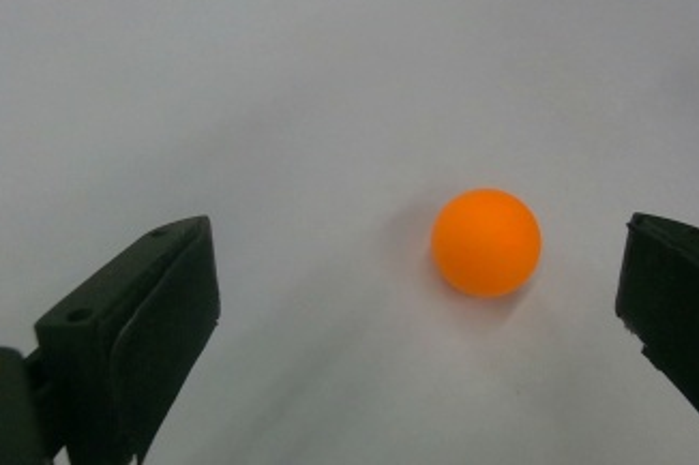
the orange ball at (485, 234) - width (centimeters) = 3.7
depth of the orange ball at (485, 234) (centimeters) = 15.7
